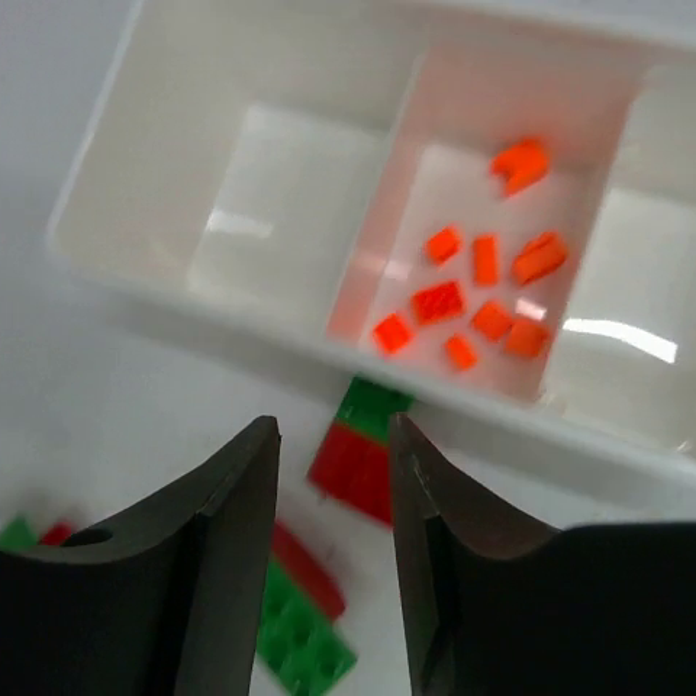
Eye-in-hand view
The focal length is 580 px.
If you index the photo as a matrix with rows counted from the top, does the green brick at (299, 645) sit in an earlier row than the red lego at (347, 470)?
no
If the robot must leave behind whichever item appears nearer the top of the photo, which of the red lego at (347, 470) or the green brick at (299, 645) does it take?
the green brick
